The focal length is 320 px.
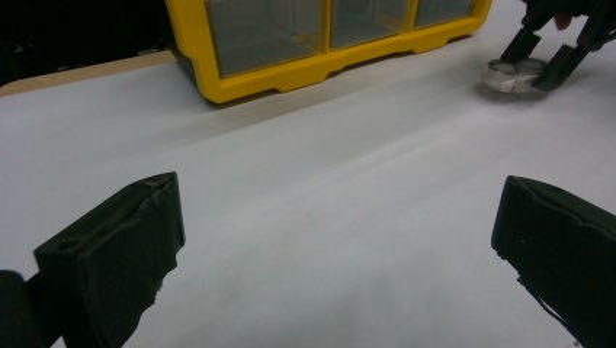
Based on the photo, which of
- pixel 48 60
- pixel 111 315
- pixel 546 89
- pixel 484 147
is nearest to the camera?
pixel 111 315

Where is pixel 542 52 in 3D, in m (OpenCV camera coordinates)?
(0.302, -0.157, 0.402)

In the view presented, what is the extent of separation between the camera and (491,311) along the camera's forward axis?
0.526 ft

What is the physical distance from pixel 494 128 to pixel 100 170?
331 millimetres

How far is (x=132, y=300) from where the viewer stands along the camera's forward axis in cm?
6.7

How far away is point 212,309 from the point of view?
16.3 cm

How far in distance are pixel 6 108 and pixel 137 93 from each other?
0.403 feet

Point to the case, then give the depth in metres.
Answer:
(513, 71), 0.294 metres

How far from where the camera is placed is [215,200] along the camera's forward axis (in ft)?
0.716

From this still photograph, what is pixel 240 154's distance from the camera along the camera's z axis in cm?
25.6

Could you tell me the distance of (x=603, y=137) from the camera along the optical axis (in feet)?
0.885

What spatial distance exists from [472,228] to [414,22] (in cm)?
28.7

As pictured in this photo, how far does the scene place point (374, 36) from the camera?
0.364m

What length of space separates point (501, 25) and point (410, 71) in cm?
23.8

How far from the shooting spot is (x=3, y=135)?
0.911 ft

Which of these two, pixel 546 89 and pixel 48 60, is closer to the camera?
pixel 546 89

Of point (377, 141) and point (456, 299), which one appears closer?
point (456, 299)

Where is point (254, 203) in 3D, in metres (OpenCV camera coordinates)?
(-0.036, 0.020, 0.216)
